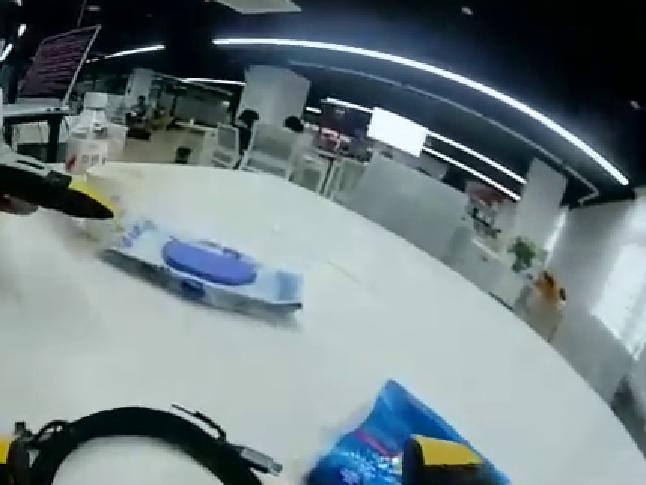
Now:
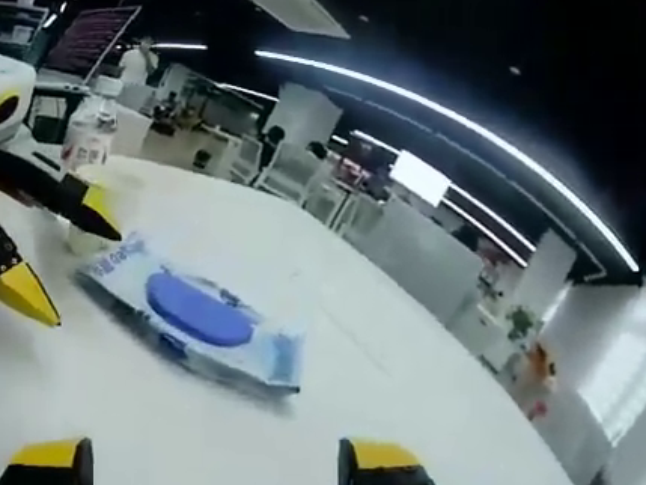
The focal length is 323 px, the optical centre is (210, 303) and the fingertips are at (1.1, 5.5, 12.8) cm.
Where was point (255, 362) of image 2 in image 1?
[262, 292]
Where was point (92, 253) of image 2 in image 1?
[111, 235]
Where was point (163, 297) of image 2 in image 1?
[177, 257]
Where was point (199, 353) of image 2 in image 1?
[215, 288]
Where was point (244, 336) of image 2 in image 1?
[250, 277]
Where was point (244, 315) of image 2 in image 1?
[247, 263]
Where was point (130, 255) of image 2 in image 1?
[143, 232]
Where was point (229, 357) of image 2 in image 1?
[240, 290]
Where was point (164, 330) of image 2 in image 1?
[185, 277]
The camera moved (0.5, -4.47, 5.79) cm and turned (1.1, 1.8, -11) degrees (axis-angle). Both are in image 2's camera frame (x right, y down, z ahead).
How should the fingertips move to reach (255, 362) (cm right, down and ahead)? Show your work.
Match in image 1: (262, 292)
Lens distortion: small
Without the rotation = (262, 292) rotated by (-1.1, -1.8, 11) degrees = (252, 307)
Disparity in y = 307 - 362 = -55 px
Pixels from centre = 307 - 303 = 4 px
Depth = (focal length * move down - pixels from centre * move ahead) / disparity = (323 * (-4.47) - 4 * 5.79) / (-55) = (-1443.81 - 23.16) / (-55) = -1466.97 / (-55) = 26.7 cm
Right of the camera = (x - centre x) * depth / focal length = (255 - 210) * 26.7 / 323 = 3.7 cm
Down from the camera = (y - centre y) * depth / focal length = (362 - 303) * 26.7 / 323 = 4.9 cm
Offset = (right, down, depth) - fingertips = (3.7, 4.9, 26.7) - (1.1, 5.5, 12.8) = (2.6, -0.6, 13.9) cm
Would the fingertips close on that exact spot? no
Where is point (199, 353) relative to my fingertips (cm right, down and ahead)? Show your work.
Match in image 1: (215, 288)
Lens distortion: small
Without the rotation = (215, 288) rotated by (-1.1, -1.8, 11) degrees = (207, 294)
Disparity in y = 294 - 353 = -59 px
Pixels from centre = 294 - 303 = -9 px
Depth = (focal length * move down - pixels from centre * move ahead) / disparity = (323 * (-4.47) - (-9) * 5.79) / (-59) = (-1443.81 - (-52.11)) / (-59) = -1391.7 / (-59) = 23.6 cm
Right of the camera = (x - centre x) * depth / focal length = (199 - 210) * 23.6 / 323 = -0.8 cm
Down from the camera = (y - centre y) * depth / focal length = (353 - 303) * 23.6 / 323 = 3.7 cm
Offset = (right, down, depth) - fingertips = (-0.8, 3.7, 23.6) - (1.1, 5.5, 12.8) = (-1.9, -1.8, 10.8) cm
Would the fingertips close on that exact spot? no
